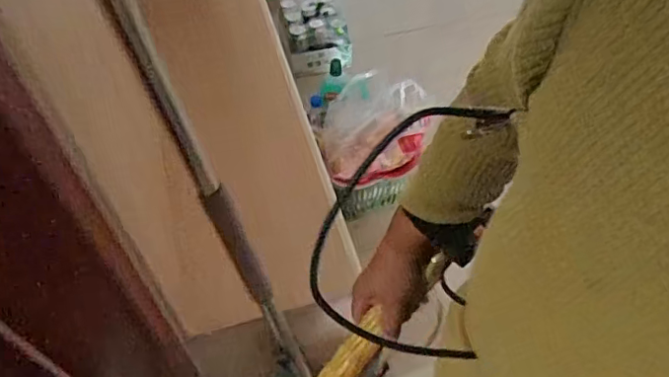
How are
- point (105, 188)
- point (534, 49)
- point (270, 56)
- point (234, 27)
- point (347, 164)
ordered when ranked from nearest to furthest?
point (534, 49) → point (105, 188) → point (347, 164) → point (234, 27) → point (270, 56)

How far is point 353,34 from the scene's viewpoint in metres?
1.807

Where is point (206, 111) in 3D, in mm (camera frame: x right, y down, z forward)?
(-399, -242, 1775)

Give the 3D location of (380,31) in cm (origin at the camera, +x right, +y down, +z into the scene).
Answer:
(15.3, -52.4, 189.2)

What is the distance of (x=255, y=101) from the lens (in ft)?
6.123

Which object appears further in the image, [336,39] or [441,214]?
[336,39]

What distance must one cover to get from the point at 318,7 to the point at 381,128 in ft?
1.950

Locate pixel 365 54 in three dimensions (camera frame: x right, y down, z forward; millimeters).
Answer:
(102, -438, 1862)

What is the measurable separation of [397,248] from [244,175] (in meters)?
1.471

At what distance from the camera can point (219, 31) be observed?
1.550 meters

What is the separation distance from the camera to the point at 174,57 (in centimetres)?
154.0

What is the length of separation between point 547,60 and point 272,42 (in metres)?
1.506

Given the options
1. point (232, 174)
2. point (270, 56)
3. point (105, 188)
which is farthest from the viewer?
point (232, 174)

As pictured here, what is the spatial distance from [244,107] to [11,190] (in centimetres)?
122.3

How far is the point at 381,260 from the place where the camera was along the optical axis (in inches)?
25.03

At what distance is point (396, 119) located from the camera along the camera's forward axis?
1.420m

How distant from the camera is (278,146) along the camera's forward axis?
2.063 meters

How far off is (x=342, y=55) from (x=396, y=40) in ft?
0.781

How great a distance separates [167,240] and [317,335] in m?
0.316

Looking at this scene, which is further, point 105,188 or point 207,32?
point 207,32

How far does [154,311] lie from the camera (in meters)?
0.852

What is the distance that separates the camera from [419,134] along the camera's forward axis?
1421 millimetres

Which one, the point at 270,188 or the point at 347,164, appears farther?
the point at 270,188
